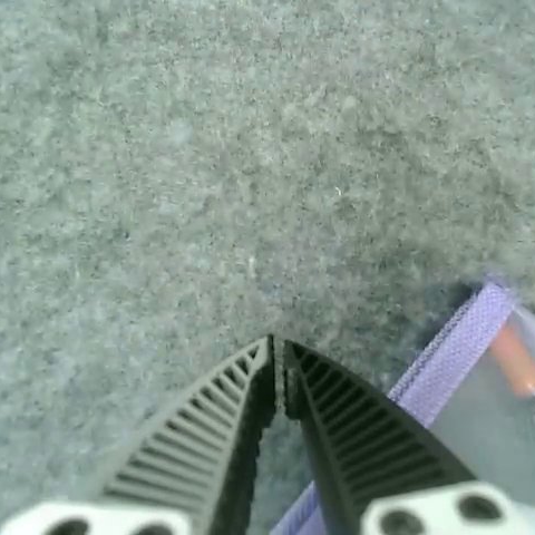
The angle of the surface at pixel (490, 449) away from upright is 79°.
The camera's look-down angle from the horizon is 73°.
